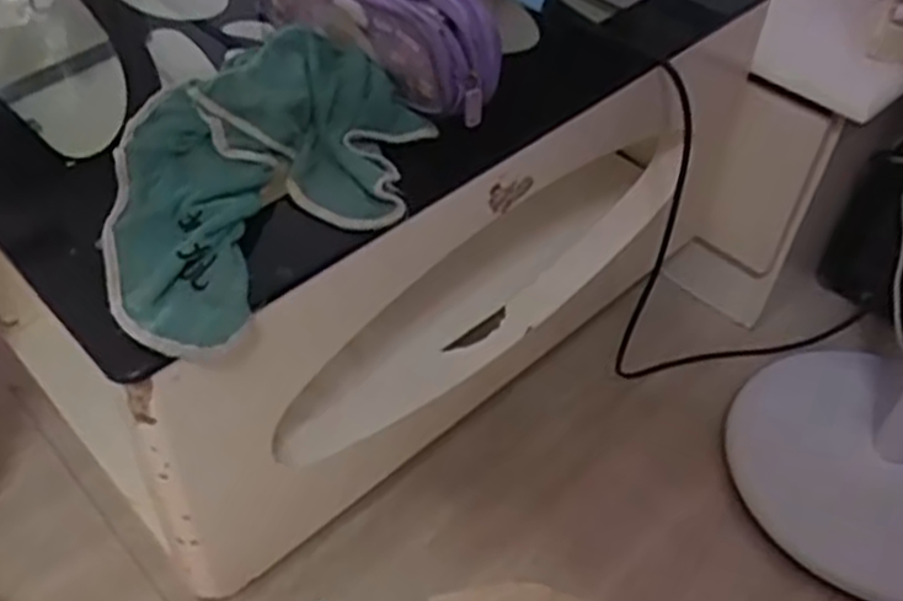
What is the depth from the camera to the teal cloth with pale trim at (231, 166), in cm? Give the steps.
Opposite edges: (109, 306), (401, 97)
Real size parallel to the image plane ≈ 24.1 cm
Size in pixels = sqrt((401 - 109)^2 + (306 - 97)^2) = 359 px
Focal length ≈ 910 px
Distance from the camera = focal length * real size / size in pixels = 910 * 24.1 / 359 = 61.1 cm
